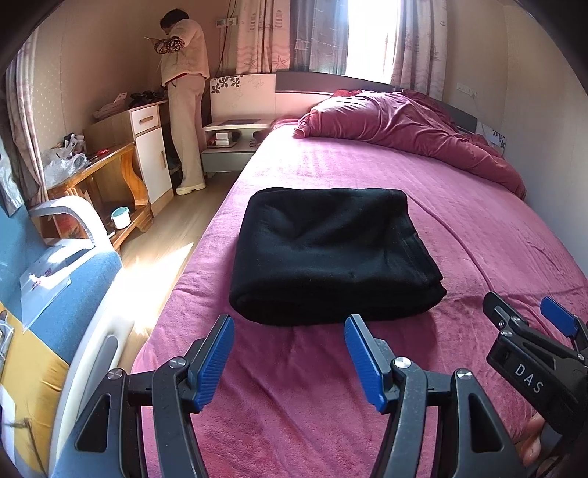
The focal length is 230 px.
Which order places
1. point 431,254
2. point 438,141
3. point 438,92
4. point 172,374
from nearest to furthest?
point 172,374
point 431,254
point 438,141
point 438,92

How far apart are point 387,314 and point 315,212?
17.4 centimetres

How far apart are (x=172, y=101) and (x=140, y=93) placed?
556 mm

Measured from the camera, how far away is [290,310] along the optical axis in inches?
9.72

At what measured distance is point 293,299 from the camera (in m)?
0.231

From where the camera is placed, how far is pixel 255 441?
16.4 cm

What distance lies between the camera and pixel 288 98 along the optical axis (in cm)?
142.3

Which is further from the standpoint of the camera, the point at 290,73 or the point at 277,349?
the point at 290,73

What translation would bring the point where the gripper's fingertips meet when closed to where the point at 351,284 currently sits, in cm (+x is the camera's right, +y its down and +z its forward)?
(6.7, -0.5, 10.2)

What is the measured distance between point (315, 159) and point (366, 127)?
1.532 ft

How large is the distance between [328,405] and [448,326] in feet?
0.694

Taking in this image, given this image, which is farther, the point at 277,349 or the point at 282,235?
the point at 282,235

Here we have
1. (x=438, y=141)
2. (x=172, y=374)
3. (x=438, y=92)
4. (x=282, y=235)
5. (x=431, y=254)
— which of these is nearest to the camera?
(x=172, y=374)

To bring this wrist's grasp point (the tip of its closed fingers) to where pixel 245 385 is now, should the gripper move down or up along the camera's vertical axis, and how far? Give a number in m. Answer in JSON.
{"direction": "down", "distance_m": 0.102}

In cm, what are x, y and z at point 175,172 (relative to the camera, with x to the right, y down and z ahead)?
(-88.4, -65.1, 152.0)

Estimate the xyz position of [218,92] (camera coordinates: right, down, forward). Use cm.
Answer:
(-56.8, -131.3, 139.8)

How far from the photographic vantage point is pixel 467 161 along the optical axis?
2.874 ft

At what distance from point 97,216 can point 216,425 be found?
2.376ft

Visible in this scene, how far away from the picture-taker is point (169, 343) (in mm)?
242

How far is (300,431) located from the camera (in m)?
0.171

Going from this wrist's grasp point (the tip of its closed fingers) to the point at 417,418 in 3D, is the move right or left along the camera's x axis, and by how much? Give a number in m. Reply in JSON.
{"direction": "right", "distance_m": 0.037}

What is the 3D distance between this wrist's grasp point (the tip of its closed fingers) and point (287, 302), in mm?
105

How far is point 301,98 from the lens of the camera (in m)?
1.415

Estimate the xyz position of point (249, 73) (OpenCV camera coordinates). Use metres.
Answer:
(-0.307, -1.427, 1.322)

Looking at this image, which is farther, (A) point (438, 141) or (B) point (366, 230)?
(A) point (438, 141)

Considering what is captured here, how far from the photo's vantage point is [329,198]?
0.333 m

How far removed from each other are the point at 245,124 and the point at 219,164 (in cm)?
34.9
